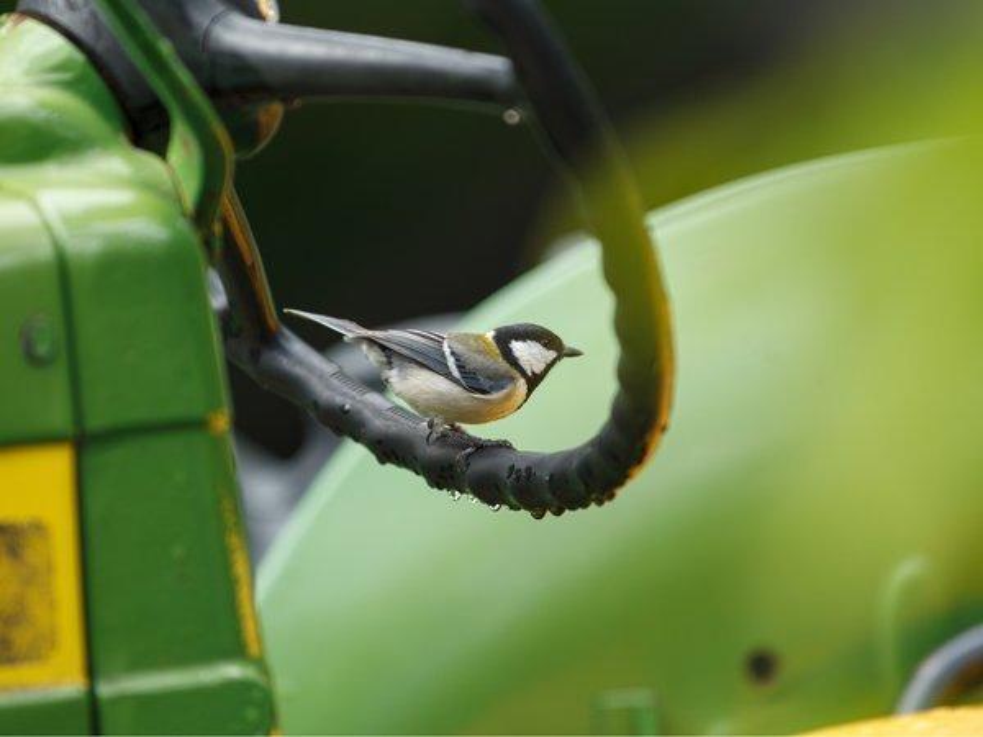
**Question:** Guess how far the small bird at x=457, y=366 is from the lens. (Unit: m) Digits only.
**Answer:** 1.32

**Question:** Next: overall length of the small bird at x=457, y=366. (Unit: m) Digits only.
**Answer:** 0.13

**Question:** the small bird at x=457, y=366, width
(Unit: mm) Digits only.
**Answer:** 41

